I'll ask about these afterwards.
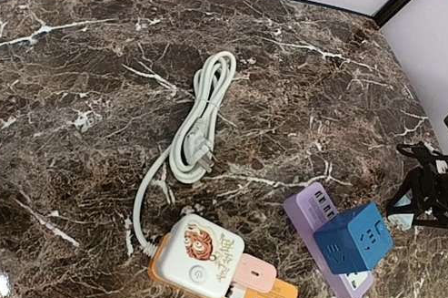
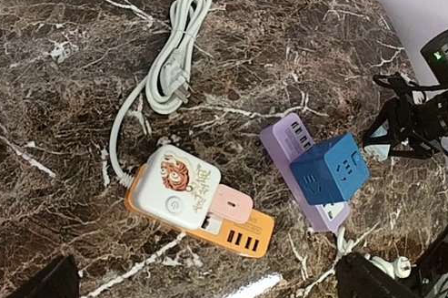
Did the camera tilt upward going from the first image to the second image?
no
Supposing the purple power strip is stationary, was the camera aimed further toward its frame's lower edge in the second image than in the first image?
yes
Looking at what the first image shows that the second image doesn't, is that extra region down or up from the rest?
up
